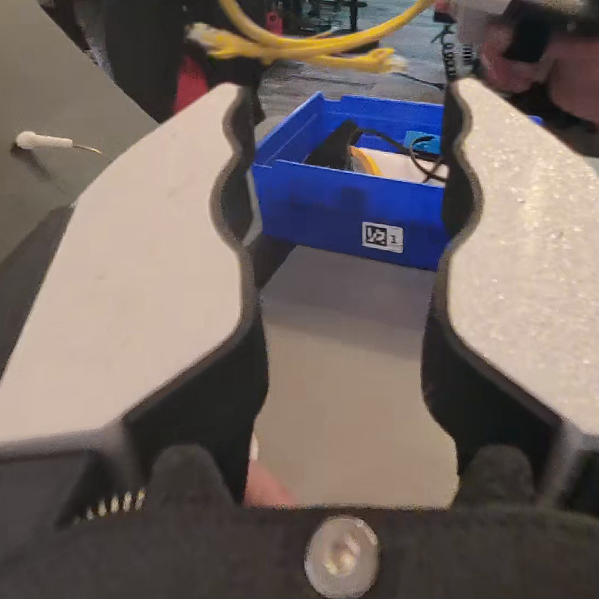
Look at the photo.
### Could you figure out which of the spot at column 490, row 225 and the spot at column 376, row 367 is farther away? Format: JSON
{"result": "spot at column 376, row 367"}

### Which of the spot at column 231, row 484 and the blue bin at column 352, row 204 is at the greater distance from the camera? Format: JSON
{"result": "blue bin at column 352, row 204"}

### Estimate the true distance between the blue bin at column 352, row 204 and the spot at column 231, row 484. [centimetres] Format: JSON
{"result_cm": 30.8}

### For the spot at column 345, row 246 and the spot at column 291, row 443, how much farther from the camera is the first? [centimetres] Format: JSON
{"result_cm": 16.7}

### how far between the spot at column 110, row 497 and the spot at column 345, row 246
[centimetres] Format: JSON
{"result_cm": 56.5}

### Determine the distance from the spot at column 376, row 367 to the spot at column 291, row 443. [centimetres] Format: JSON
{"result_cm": 9.4}

